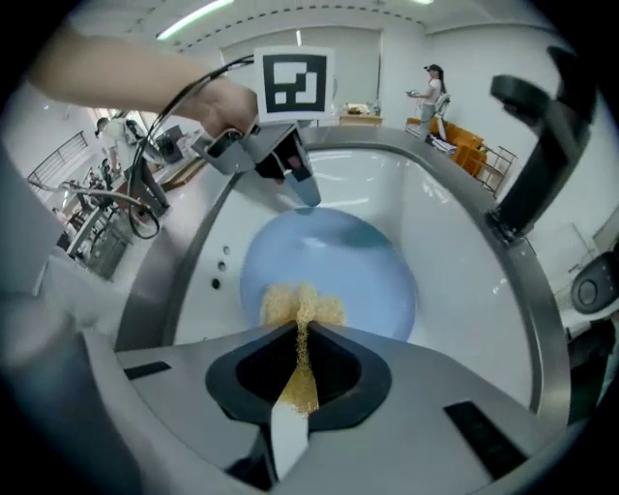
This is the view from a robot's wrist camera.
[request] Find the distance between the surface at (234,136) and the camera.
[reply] approximately 10.8 cm
